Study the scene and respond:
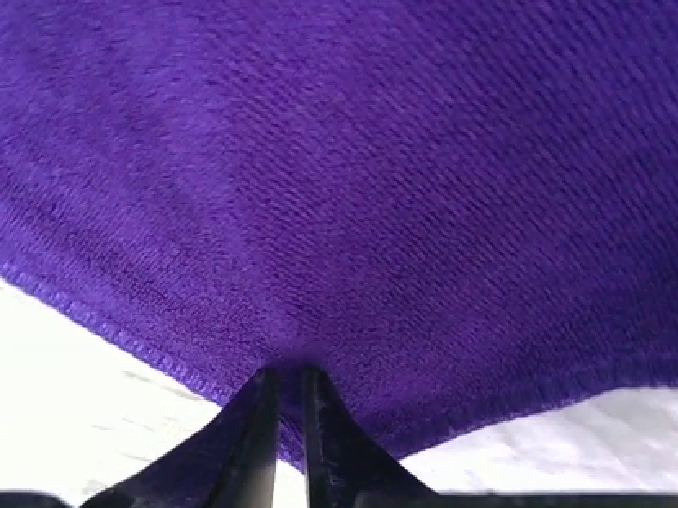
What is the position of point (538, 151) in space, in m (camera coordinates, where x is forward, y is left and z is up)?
(0.099, -0.030, 0.015)

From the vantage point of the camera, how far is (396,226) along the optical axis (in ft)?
0.36

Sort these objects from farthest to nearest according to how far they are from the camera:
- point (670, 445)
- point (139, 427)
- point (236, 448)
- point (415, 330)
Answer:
point (139, 427) > point (670, 445) > point (415, 330) > point (236, 448)

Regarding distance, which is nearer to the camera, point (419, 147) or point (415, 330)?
point (419, 147)

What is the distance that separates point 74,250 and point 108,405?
6.5cm

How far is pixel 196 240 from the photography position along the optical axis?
0.385 ft

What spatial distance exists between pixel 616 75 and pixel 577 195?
0.02m

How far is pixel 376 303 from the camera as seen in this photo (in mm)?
125

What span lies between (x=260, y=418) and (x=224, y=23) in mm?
70

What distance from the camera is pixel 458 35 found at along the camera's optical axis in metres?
0.09

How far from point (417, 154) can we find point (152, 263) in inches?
2.18

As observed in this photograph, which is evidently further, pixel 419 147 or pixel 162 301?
pixel 162 301

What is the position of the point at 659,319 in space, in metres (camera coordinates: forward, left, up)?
(0.120, -0.059, -0.012)

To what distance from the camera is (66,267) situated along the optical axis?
124mm

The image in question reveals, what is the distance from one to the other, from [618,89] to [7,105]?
90 mm

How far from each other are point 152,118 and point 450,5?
4.7 cm

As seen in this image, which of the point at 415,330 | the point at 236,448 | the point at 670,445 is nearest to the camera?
the point at 236,448

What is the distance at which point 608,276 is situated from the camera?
0.12 meters

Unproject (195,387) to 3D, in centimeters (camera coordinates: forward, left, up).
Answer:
(14.9, 3.4, -3.2)

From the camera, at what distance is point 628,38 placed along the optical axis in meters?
0.09

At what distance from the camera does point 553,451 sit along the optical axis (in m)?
0.16

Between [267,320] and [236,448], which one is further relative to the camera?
[267,320]

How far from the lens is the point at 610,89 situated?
0.09 m
